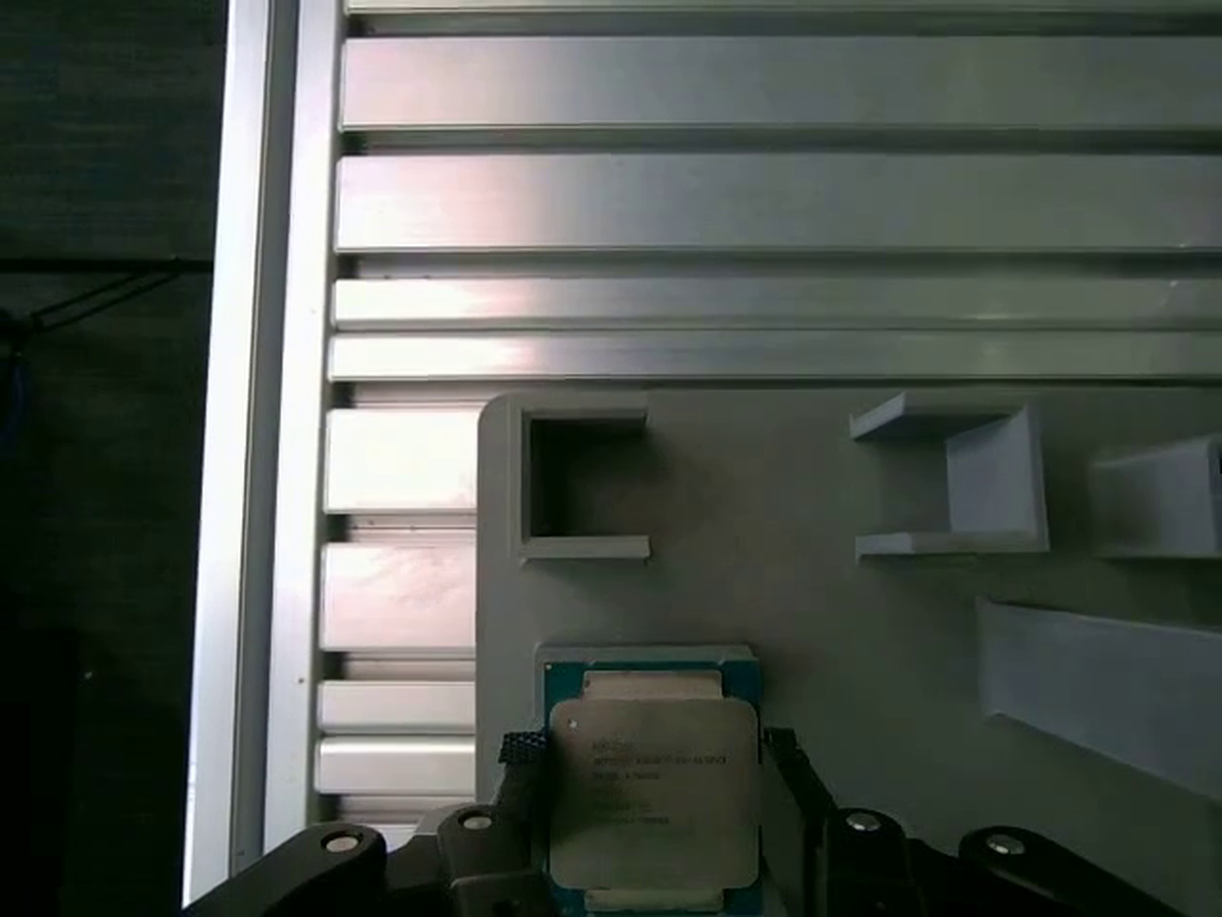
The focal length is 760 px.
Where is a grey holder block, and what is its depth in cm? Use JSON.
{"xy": [995, 463], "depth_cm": 19.2}
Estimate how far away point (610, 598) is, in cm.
21.4
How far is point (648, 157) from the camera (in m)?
0.235
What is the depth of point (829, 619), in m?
0.213
